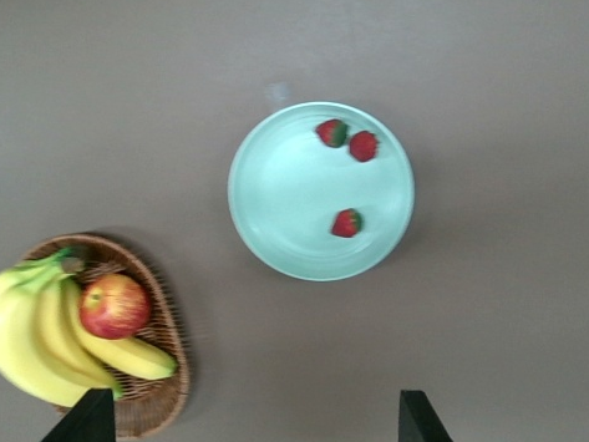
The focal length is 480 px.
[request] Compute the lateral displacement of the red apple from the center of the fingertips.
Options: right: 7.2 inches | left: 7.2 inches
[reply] left: 7.2 inches
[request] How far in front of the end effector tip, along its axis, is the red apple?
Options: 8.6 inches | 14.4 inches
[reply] 14.4 inches
